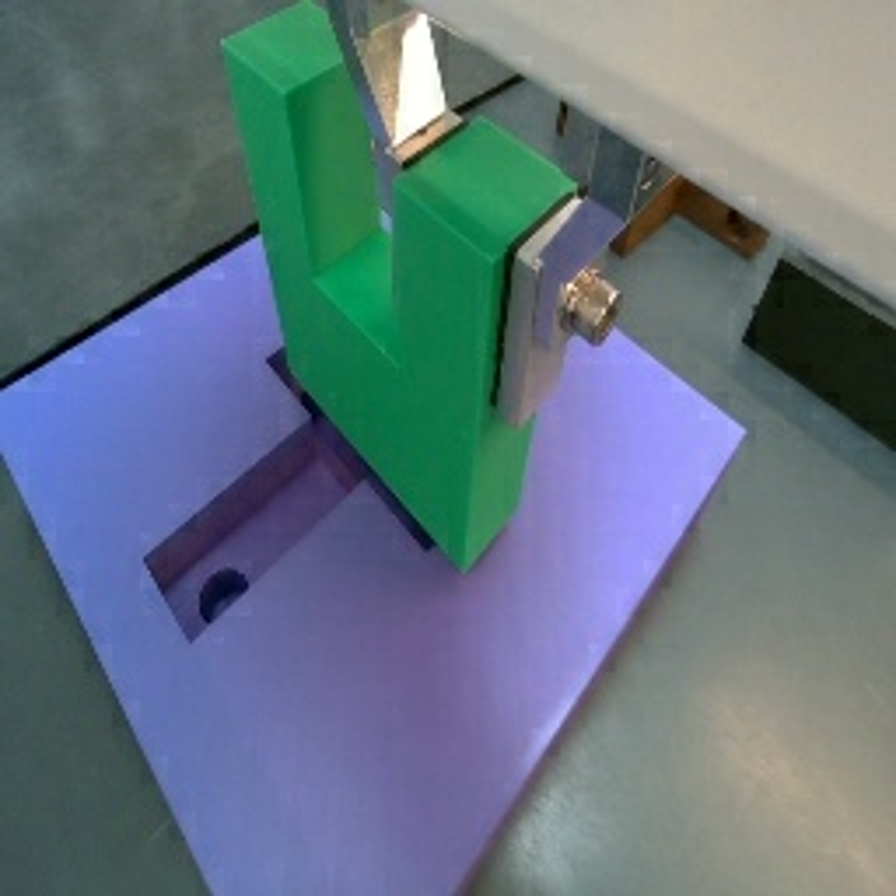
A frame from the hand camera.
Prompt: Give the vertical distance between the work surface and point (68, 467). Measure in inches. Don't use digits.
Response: Two inches

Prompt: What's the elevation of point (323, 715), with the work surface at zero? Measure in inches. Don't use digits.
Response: Two inches

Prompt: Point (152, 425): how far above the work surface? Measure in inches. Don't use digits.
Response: Two inches

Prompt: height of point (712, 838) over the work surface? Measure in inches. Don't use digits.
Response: Zero inches

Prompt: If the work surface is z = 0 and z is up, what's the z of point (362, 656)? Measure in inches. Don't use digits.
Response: Two inches

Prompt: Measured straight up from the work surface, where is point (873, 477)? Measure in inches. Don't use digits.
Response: Zero inches

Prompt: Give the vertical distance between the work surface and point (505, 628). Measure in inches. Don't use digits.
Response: Two inches

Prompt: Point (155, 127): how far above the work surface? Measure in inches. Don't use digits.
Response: Two inches

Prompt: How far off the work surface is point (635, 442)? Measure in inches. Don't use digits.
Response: Two inches

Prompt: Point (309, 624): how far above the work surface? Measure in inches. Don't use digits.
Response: Two inches

